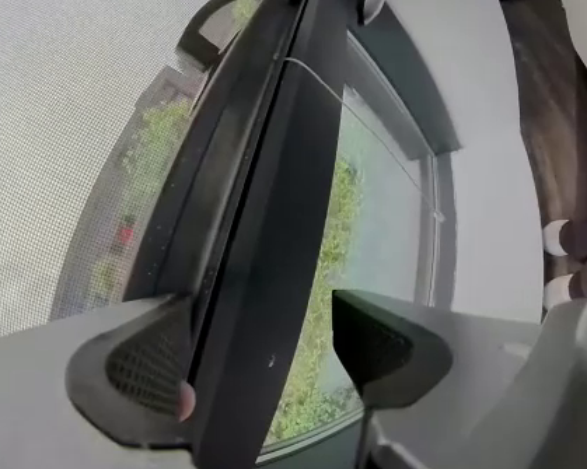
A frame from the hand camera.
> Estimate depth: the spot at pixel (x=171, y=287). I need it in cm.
8.7 cm from the camera.
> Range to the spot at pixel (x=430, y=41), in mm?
Around 348 mm.
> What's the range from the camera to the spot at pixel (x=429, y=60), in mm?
About 405 mm.
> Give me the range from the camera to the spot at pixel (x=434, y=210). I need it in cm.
79.6 cm from the camera.
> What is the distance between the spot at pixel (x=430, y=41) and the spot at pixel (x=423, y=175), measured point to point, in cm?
Around 55.4 cm, point to point.
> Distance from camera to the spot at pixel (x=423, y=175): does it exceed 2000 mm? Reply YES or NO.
NO.
